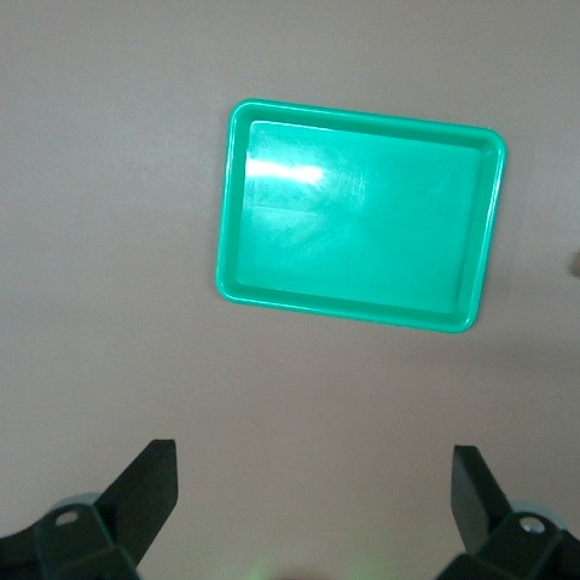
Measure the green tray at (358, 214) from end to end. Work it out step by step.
True span ≈ 33.6 cm
Endpoints: (223, 199), (490, 233)
Span in the image = √((490 - 223)² + (233 - 199)²) = 269 px
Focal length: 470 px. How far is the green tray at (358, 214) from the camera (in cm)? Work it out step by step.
Distance from the camera = focal length · true span / span in the image = 470 · 33.6 / 269 = 58.7 cm
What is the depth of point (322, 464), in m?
0.67
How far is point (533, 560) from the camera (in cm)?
9.3
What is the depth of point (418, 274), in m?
0.61
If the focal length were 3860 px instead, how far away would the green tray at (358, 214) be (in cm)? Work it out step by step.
Distance from the camera = focal length · true span / span in the image = 3860 · 33.6 / 269 = 482.1 cm
